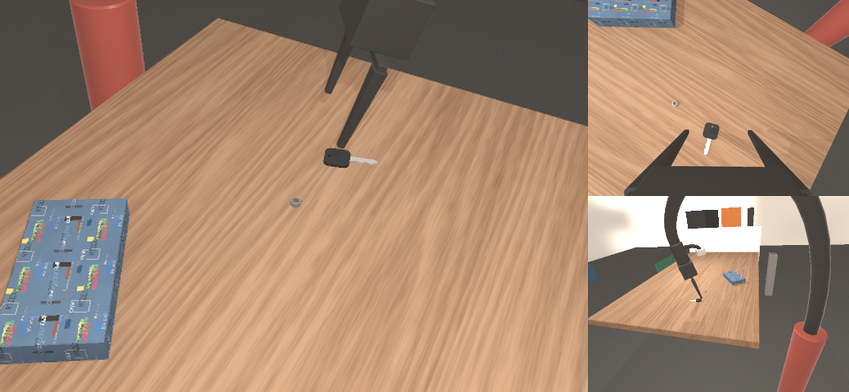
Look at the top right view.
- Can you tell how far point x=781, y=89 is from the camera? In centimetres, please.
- 21.6 cm.
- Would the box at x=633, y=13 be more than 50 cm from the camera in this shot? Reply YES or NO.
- NO.
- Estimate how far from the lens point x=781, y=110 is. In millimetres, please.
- 211 mm.
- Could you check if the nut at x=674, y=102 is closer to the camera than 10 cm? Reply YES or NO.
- NO.
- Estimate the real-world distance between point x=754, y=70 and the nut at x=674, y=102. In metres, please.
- 0.167 m.
